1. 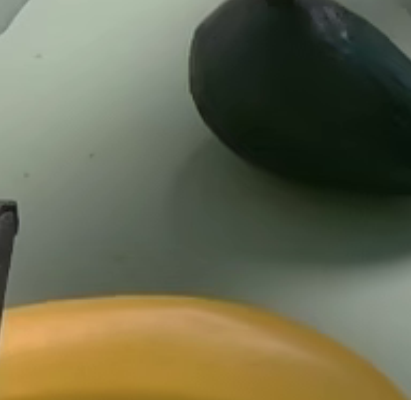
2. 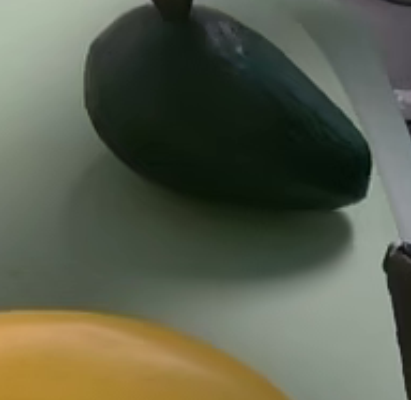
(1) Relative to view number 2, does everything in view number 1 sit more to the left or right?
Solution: right
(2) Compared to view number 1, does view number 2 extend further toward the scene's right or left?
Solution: right
